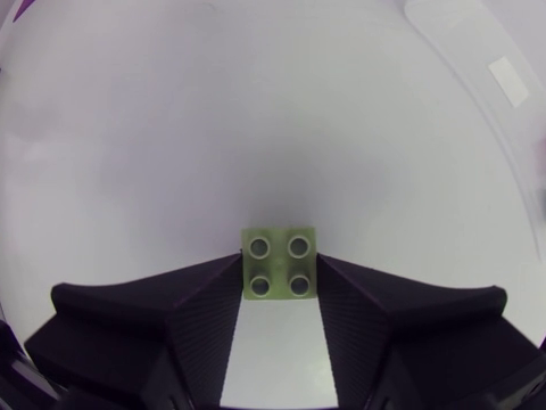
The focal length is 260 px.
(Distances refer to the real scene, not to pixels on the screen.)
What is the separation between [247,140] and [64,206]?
136 millimetres

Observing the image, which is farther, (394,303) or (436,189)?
(436,189)

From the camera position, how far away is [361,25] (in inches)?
5.25

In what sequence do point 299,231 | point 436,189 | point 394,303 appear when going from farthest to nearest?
point 436,189
point 299,231
point 394,303

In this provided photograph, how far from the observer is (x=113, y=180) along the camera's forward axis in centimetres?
13.4

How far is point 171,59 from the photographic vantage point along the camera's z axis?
0.14 metres

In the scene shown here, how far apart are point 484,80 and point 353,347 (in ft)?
0.64

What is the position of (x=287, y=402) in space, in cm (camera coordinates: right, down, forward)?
(0.7, 11.4, 11.7)

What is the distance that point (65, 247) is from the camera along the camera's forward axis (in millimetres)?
133

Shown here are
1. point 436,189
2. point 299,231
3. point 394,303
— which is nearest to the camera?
point 394,303

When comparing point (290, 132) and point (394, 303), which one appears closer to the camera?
point (394, 303)

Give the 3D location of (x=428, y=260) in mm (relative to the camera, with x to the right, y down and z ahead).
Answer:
(83, 31, 120)

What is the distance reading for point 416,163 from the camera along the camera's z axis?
4.89 inches

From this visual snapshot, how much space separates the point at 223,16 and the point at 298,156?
11.4 centimetres

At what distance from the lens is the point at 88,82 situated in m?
0.14

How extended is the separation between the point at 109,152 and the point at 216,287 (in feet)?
0.40

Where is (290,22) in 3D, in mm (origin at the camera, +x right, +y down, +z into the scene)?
(10, -117, 136)

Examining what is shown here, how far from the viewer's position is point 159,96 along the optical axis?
137 mm

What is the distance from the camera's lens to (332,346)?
0.08 metres

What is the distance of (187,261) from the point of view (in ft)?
0.42

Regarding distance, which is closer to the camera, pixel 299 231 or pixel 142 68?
pixel 299 231

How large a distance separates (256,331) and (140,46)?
0.20 metres

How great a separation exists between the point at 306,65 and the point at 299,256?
10.6cm
